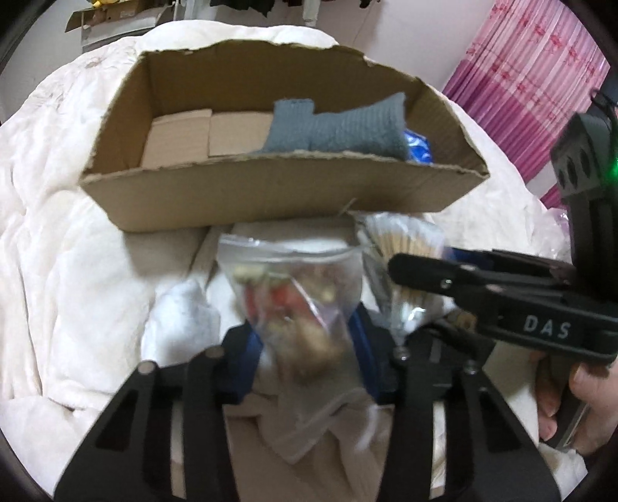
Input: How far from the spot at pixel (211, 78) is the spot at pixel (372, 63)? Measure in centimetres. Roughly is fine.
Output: Close to 14 centimetres.
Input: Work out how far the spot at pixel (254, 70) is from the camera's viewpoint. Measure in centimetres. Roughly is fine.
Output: Estimated at 14 centimetres.
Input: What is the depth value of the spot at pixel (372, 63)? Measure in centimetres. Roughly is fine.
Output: Roughly 15 centimetres.
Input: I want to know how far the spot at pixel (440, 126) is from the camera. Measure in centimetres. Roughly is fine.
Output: I'd estimate 18 centimetres.
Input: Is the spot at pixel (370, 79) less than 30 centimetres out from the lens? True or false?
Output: True
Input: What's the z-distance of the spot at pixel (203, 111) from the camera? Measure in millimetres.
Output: 165 millimetres or so.
